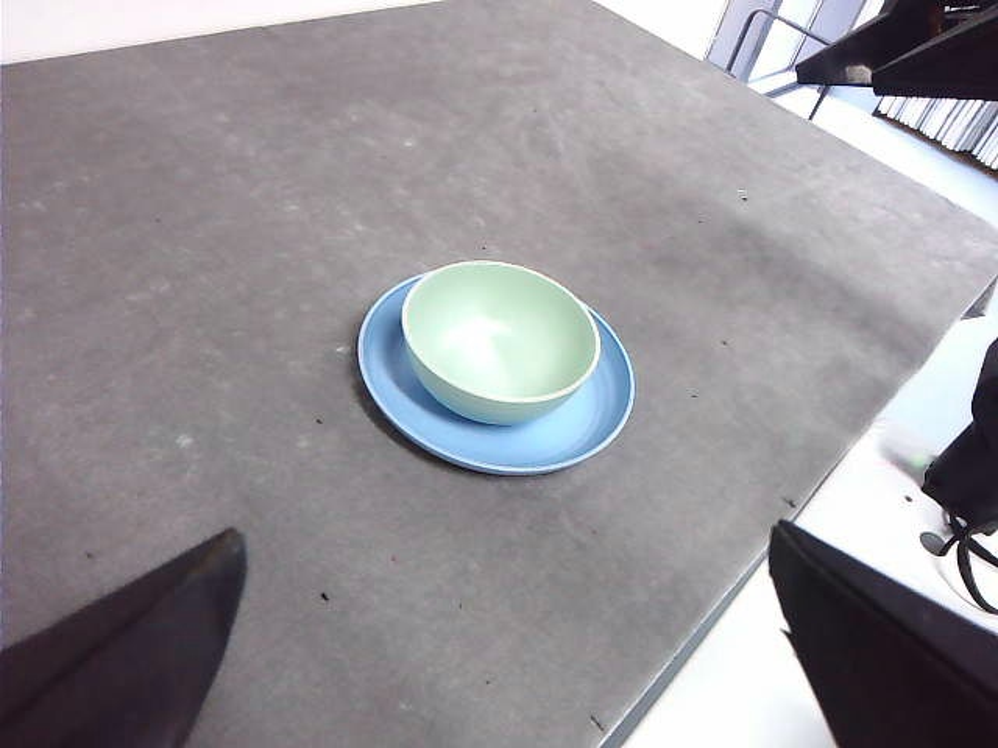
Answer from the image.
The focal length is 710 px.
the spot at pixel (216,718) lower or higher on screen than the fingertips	Lower.
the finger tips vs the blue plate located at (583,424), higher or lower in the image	Lower.
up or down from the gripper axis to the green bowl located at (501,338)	Down.
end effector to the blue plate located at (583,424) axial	35.3 centimetres.
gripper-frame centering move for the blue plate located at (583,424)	5.1 centimetres to the right; 13.8 centimetres down.
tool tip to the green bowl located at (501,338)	43.0 centimetres.
